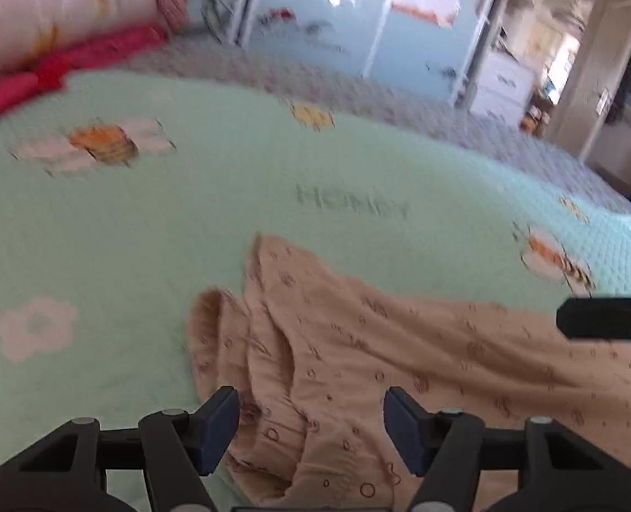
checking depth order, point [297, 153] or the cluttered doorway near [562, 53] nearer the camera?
point [297, 153]
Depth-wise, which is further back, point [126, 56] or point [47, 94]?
point [126, 56]
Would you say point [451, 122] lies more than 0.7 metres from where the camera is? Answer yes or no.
yes
